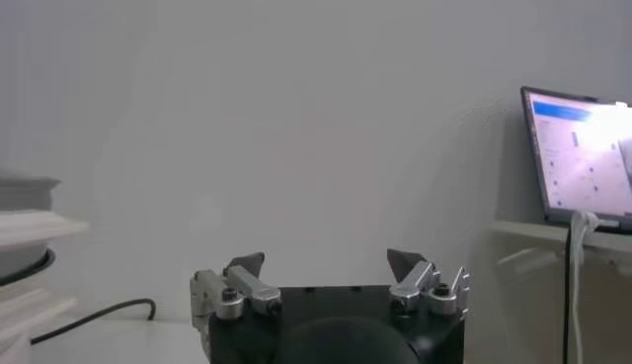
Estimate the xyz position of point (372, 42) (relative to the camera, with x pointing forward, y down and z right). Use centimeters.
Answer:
(60.1, -26.9, 10.1)

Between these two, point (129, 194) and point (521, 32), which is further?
point (521, 32)

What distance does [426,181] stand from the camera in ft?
2.007

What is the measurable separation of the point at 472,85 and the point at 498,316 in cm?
44.8

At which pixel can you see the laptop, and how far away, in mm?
(582, 158), 573 mm

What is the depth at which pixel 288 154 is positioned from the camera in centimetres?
57.5

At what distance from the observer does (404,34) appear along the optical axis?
0.611 meters

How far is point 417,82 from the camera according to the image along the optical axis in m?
0.613

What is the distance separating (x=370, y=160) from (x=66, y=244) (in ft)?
1.724

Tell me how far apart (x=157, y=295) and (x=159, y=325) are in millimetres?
50

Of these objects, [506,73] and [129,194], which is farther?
[506,73]

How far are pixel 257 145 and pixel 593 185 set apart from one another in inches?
23.17

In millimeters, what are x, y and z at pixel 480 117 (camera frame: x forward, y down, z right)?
(632, -137, 316)

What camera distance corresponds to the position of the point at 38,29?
0.518 metres

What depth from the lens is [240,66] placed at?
564mm

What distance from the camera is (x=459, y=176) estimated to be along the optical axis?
2.040 feet

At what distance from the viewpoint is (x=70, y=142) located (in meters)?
0.524
